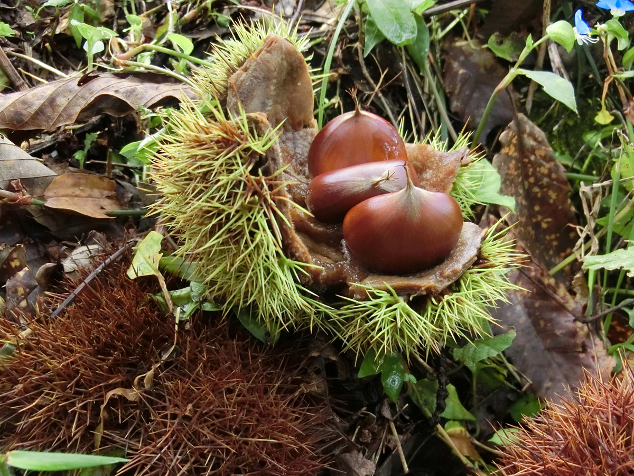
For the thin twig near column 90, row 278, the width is 0.2 cm.
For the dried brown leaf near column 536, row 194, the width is 2.3 cm.
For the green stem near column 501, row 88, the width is 0.2 cm.
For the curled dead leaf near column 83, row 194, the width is 1.2 cm.
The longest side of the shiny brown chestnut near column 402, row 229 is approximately 2.9 cm.
